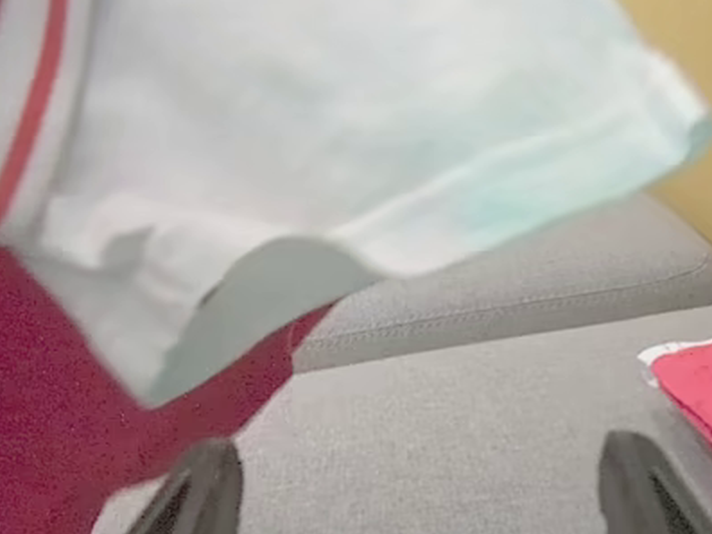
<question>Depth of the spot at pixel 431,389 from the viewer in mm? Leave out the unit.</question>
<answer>441</answer>
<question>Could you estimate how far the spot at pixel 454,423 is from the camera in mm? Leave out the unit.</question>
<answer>394</answer>
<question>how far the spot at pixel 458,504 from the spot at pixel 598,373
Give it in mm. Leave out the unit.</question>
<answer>133</answer>
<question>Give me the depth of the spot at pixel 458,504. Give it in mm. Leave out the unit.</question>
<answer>326</answer>
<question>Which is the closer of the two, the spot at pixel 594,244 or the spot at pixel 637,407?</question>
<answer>spot at pixel 637,407</answer>
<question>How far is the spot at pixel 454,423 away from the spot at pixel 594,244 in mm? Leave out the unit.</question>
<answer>370</answer>
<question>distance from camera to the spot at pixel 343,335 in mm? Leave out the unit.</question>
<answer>675</answer>
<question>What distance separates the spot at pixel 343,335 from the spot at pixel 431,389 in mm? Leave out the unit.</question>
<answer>239</answer>
